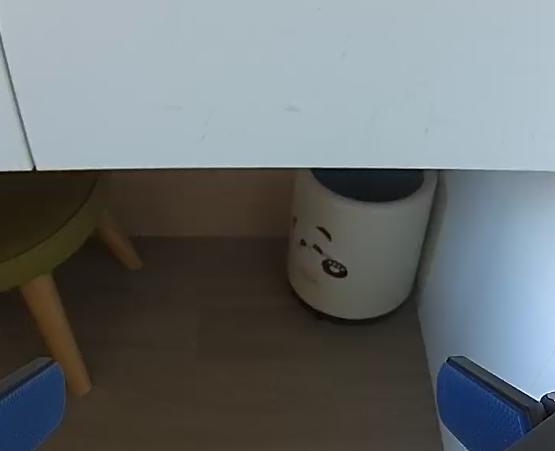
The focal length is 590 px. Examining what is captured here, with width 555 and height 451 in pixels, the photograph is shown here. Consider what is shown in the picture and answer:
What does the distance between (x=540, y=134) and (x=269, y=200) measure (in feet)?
2.816

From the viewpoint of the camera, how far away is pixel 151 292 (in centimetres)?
117.0

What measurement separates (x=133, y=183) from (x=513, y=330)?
796mm

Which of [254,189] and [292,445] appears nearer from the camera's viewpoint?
[292,445]

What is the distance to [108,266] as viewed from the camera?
1.214 m

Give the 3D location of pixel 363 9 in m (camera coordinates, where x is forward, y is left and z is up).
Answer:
(0.323, -0.051, 0.125)

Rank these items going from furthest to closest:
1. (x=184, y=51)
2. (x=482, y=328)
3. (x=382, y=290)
(x=382, y=290) → (x=482, y=328) → (x=184, y=51)

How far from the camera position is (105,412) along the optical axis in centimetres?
97.7

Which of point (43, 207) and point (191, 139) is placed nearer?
point (191, 139)

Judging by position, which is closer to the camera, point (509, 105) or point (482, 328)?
point (509, 105)

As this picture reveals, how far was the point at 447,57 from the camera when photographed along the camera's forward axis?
345 millimetres

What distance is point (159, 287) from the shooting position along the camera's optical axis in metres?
1.180

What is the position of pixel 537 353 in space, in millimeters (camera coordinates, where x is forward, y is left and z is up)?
(624, -304, -148)

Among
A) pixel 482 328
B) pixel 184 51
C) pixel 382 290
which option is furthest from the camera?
pixel 382 290

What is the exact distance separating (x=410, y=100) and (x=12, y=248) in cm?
63.7

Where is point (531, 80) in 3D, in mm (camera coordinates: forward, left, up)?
(357, -170, 96)

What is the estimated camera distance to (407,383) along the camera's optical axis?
1036mm

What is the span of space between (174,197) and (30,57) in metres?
0.875

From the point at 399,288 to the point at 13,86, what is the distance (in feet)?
2.821

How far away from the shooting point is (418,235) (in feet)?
3.301

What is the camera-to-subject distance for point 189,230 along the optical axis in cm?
125.9

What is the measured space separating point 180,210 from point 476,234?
63.9 centimetres

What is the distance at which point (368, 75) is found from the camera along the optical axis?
353mm
